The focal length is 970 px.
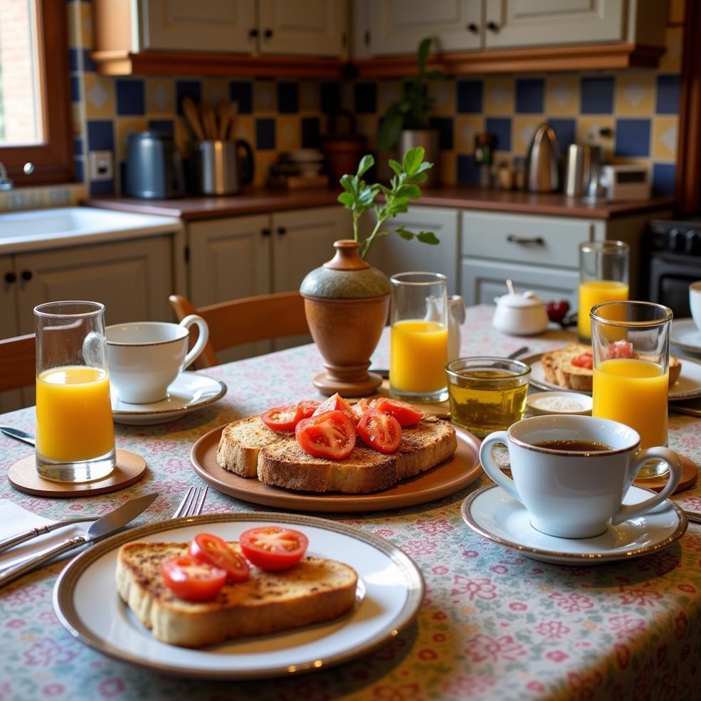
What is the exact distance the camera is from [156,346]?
1.34 meters

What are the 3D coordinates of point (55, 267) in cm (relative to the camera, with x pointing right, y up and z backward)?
(-85, 24, -282)

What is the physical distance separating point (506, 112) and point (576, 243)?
0.97m

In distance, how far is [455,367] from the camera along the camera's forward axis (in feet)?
4.31

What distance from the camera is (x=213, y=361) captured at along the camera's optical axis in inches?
73.3

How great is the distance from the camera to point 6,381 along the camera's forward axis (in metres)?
1.55

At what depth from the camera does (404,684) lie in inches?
28.4

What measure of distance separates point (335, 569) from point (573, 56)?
297cm

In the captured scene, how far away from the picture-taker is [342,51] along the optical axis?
3.98 meters

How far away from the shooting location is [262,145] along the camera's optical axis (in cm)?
415

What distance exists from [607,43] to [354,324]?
2.30m

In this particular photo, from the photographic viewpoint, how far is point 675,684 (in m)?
0.86

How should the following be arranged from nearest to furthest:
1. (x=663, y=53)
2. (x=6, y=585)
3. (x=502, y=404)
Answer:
1. (x=6, y=585)
2. (x=502, y=404)
3. (x=663, y=53)

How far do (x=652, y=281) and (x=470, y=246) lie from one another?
2.13ft

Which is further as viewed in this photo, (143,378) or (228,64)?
(228,64)

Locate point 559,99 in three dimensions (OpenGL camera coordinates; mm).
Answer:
(816, 983, -3810)

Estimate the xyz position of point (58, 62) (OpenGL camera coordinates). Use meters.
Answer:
(-1.03, 1.01, -3.43)

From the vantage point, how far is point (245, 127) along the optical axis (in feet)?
13.4

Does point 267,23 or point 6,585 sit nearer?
point 6,585

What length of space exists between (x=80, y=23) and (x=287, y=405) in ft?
8.31

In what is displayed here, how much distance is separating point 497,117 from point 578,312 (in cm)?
238

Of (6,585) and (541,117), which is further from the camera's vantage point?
(541,117)

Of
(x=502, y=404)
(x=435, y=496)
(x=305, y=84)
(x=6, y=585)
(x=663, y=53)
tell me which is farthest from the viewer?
(x=305, y=84)
